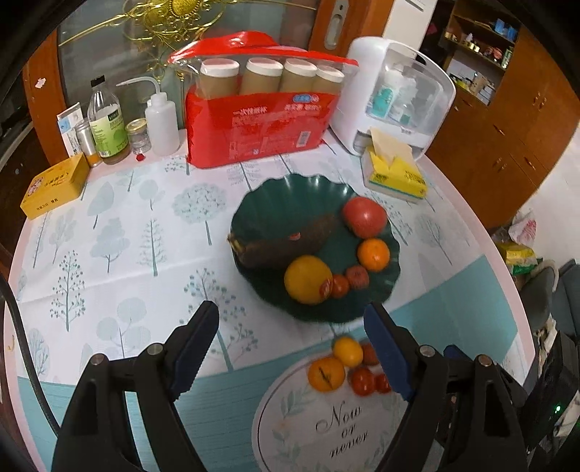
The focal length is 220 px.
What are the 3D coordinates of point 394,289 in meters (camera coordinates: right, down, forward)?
(0.158, 0.064, 0.302)

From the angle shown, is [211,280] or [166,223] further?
[166,223]

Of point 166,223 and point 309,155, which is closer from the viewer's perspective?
point 166,223

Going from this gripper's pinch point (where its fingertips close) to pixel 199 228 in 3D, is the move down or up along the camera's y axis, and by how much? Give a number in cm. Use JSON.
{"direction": "up", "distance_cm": 5.9}

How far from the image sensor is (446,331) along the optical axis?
0.274m

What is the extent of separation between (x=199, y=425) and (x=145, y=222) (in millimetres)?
285

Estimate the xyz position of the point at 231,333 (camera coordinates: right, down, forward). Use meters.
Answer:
(-0.064, 0.098, 0.232)

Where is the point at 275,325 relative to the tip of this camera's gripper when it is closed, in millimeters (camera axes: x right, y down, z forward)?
(-15, 57, 116)

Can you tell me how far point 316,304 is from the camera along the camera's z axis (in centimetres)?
25.5

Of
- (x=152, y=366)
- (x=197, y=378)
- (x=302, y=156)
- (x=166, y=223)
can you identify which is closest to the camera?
(x=152, y=366)

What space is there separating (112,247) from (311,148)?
1.397 feet

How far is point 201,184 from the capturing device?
1.140 ft

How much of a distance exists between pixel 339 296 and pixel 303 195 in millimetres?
175

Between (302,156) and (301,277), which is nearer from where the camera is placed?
(301,277)

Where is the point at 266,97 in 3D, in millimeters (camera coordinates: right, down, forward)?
(-33, -225, 283)

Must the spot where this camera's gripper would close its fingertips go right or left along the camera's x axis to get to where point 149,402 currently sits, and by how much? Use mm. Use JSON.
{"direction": "left", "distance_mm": 42}

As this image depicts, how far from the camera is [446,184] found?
52.7 centimetres

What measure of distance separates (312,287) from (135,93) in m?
0.511

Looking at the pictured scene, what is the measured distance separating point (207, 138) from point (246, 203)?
130 mm

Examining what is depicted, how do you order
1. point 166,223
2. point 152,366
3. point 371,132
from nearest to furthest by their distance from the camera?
point 152,366 → point 166,223 → point 371,132

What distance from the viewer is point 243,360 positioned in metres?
0.218

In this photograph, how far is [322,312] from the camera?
9.72 inches

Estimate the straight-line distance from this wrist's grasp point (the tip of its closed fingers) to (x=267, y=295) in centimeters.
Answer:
11.4

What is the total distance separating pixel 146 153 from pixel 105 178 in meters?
0.105

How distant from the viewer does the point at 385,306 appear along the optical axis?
0.929 ft

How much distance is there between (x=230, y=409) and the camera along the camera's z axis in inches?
7.26

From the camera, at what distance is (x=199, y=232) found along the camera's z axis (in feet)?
0.970
